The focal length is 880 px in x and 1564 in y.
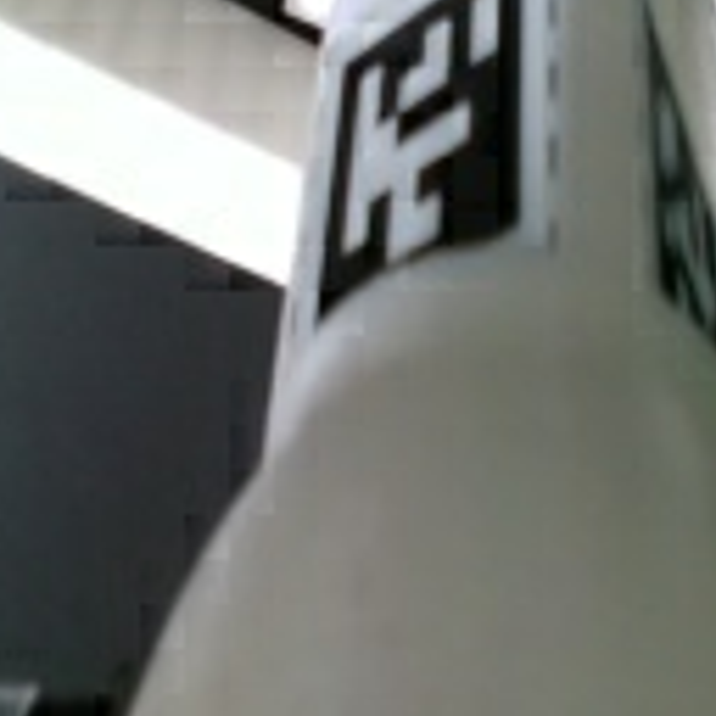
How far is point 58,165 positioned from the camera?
0.199 m

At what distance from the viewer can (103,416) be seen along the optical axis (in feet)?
0.891

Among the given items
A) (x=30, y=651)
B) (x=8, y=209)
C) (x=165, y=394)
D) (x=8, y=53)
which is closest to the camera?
(x=8, y=53)

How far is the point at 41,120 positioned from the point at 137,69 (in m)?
0.021

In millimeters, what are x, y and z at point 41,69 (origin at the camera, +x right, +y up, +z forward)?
(-66, 34, 191)

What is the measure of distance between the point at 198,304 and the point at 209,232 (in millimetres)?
50

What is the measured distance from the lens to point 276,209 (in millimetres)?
201

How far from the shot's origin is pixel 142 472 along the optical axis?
28.0 cm

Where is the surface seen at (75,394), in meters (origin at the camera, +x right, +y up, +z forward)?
(-0.083, -0.006, 0.269)

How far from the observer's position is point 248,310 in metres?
0.252

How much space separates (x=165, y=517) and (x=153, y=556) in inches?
0.48

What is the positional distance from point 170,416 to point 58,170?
7.8 centimetres

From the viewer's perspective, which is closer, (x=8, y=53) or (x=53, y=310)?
(x=8, y=53)

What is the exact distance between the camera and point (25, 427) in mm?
276

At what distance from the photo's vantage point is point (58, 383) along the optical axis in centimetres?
26.8

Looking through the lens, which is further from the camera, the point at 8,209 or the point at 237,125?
the point at 8,209

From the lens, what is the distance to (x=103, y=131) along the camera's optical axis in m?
0.195

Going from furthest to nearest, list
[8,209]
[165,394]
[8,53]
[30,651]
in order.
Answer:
[30,651] → [165,394] → [8,209] → [8,53]

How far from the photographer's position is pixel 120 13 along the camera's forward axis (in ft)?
0.656

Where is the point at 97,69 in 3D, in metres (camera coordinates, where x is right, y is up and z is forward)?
(-0.055, 0.035, 0.191)

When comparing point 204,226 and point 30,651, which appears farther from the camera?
point 30,651

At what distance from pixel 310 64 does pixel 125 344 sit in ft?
0.267
